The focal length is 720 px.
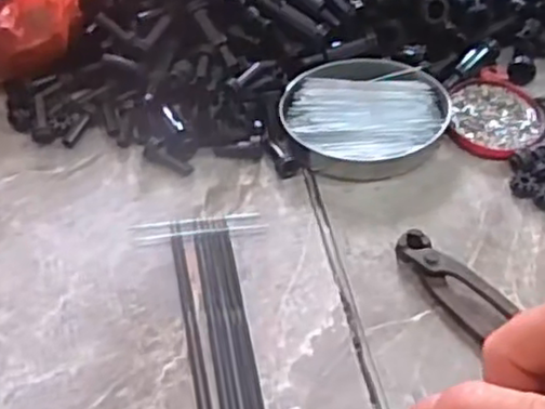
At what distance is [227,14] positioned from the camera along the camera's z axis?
2.000 feet

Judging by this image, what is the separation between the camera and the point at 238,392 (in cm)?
44.7

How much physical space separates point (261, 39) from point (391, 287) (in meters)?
0.242

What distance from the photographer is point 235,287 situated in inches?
19.39

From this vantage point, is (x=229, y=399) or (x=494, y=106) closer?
(x=229, y=399)

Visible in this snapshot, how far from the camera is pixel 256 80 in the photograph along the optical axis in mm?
589

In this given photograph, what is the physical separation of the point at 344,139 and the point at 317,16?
11.5 centimetres

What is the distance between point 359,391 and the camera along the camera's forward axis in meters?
0.450

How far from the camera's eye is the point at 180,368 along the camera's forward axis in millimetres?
456

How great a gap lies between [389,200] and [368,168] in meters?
0.030

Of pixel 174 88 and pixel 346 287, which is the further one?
pixel 174 88

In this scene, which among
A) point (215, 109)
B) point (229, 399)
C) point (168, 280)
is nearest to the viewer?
point (229, 399)

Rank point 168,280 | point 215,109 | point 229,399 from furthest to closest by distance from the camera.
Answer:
1. point 215,109
2. point 168,280
3. point 229,399

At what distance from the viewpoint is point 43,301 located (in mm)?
480

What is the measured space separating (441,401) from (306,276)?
1.004 ft

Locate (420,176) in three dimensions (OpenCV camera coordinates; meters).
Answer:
(0.115, -0.021, 0.563)

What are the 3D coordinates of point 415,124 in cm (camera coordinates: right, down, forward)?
(11.4, -6.3, 57.4)

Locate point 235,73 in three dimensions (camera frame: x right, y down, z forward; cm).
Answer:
(-3.1, -10.8, 59.6)

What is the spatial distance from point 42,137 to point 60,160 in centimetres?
2.4

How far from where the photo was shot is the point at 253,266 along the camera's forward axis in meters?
0.503

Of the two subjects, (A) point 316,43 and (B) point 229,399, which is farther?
(A) point 316,43

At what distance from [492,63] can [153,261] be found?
1.126ft

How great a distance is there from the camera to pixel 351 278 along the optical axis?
0.502 meters
